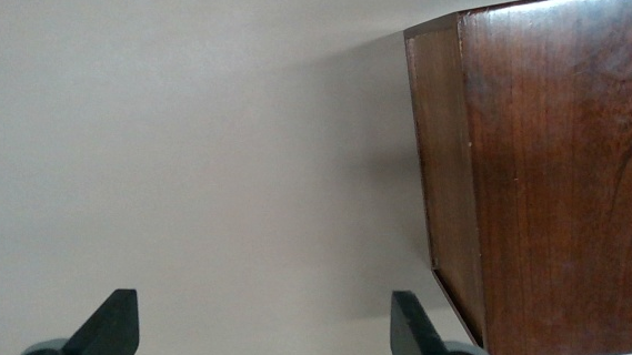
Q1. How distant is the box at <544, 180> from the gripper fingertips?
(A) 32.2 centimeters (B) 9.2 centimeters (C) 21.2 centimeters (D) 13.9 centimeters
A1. (A)

